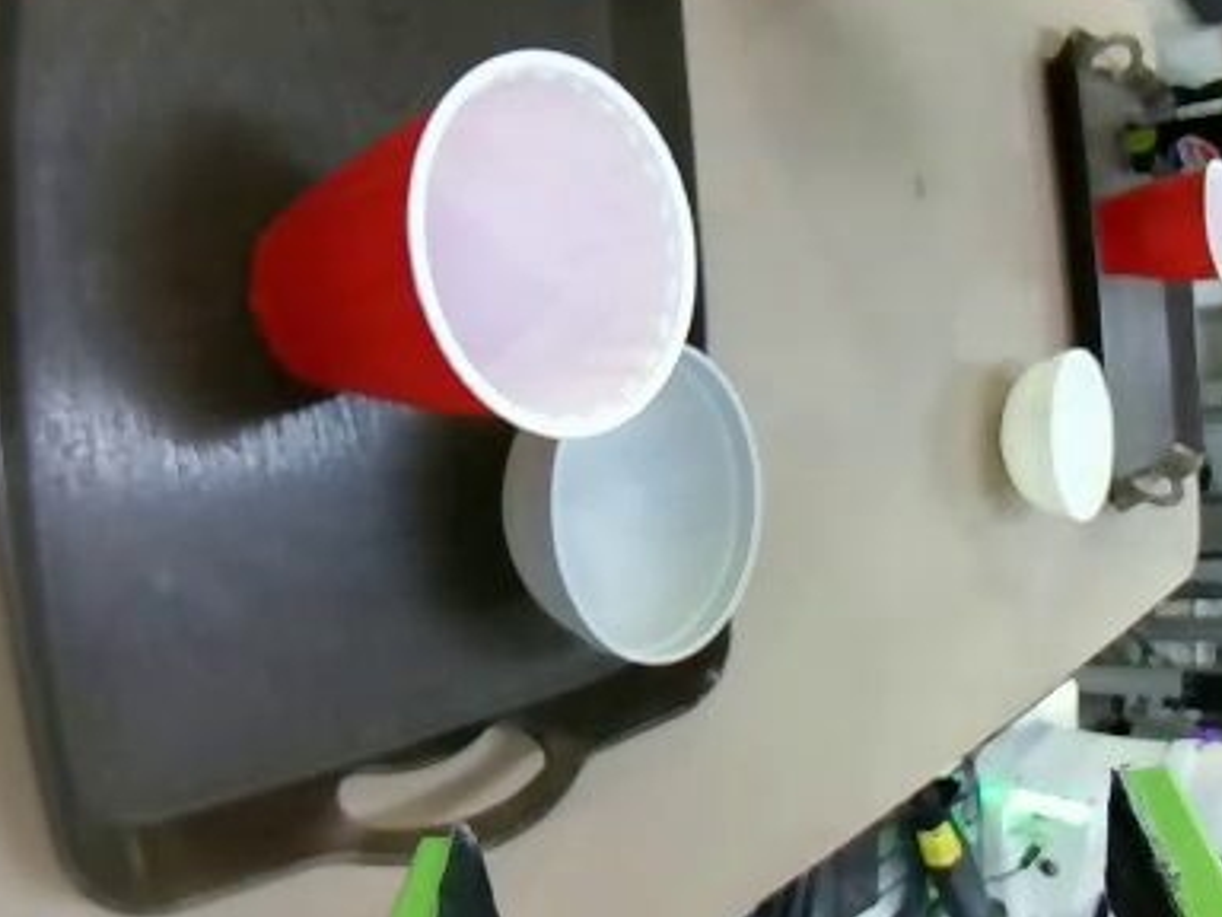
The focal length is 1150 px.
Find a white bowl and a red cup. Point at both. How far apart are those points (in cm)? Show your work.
White bowl: pixel (1054, 418), depth ≈ 74.4 cm
Red cup: pixel (1175, 227), depth ≈ 87.2 cm
Gap across the image ≈ 20.6 cm
Depth gap = 87.2 − 74.4 = 12.8 cm
Straight-line distance = √(gap across the image² + depth gap²) = √(20.6² + 12.8²) = 24.3 cm
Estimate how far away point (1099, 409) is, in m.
0.797
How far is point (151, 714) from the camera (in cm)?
31.0
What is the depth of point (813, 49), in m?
0.613
